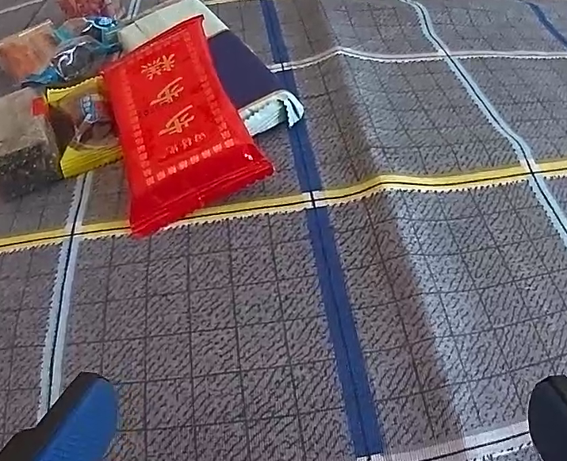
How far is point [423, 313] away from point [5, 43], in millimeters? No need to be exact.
321
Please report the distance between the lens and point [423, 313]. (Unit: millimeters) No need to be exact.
159
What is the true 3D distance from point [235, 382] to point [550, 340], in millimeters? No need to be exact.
110
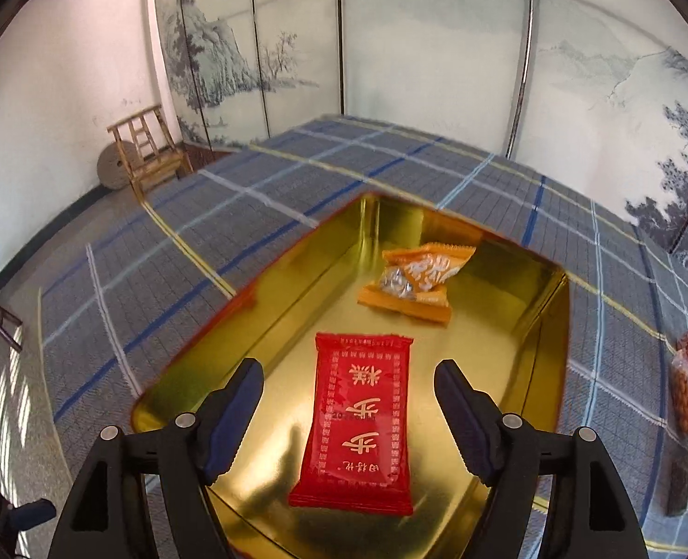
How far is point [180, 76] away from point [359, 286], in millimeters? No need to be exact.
1792
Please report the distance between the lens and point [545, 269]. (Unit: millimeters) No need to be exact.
173
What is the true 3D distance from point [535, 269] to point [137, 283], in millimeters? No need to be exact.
354
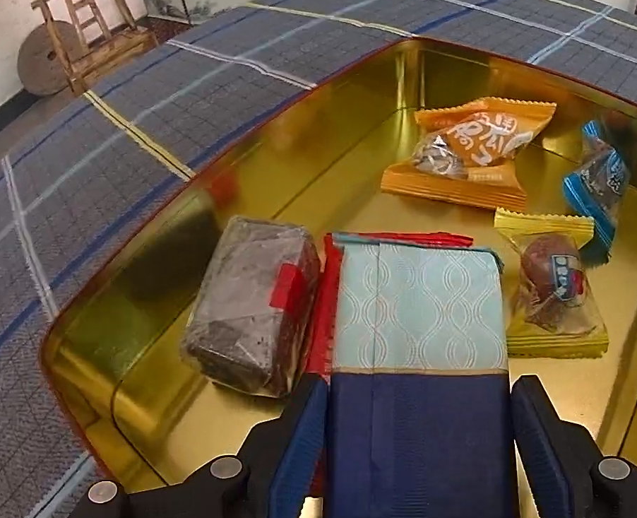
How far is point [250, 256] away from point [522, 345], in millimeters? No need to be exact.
105
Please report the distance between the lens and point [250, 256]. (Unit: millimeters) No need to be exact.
160
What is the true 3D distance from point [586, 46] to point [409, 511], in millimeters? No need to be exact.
386
